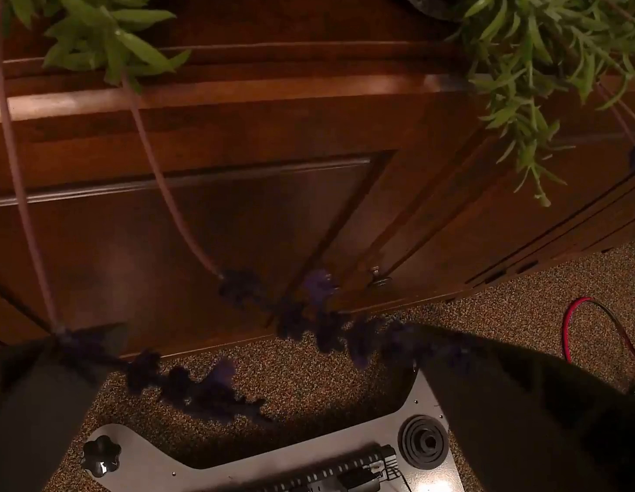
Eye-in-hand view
Input: Are the camera and the surface at (361, 384) separated by more than 55cm?
[A] No
[B] Yes
Output: [B] Yes
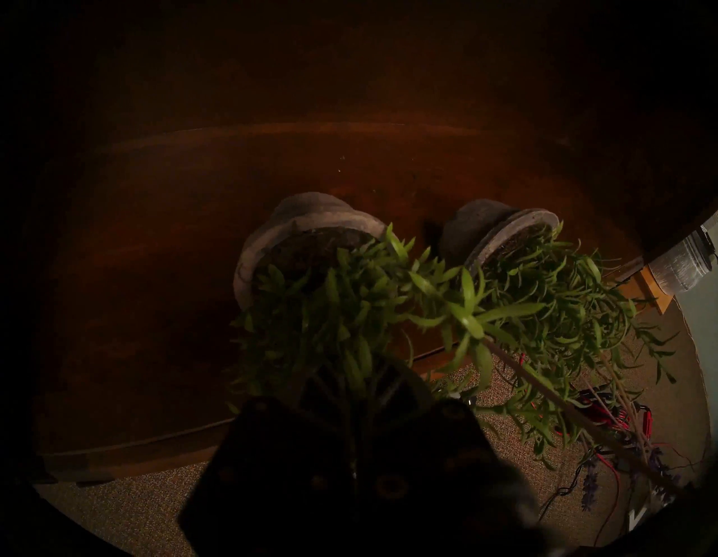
Input: Are the camera and the surface at (482, 217) separated by more than 40cm?
[A] Yes
[B] No
Output: [B] No
